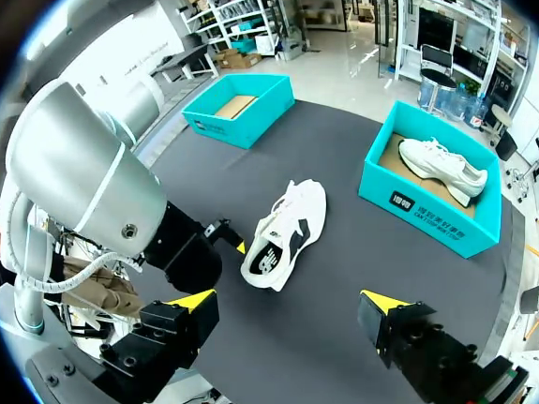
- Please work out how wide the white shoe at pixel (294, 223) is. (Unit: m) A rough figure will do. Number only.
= 0.11
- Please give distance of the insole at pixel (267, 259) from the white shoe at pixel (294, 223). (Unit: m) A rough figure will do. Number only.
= 0.10
